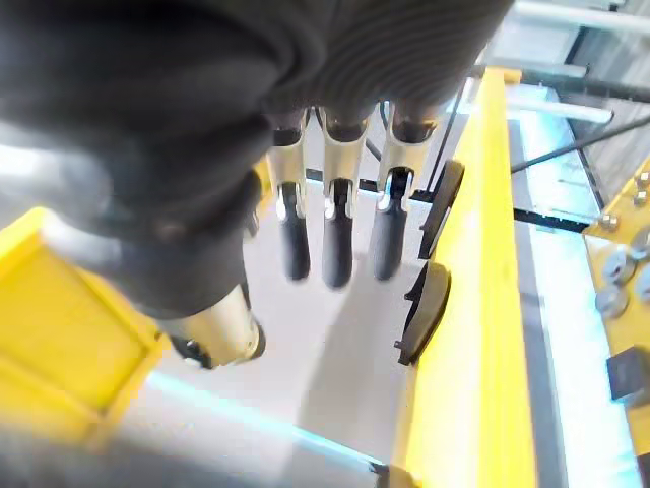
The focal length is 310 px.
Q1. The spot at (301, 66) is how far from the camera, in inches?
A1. 2.3 inches

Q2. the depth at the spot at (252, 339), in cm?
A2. 11.6 centimetres

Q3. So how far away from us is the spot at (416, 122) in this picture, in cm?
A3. 9.1 centimetres

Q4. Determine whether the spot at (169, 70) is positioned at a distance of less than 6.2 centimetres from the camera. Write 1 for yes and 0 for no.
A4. 1

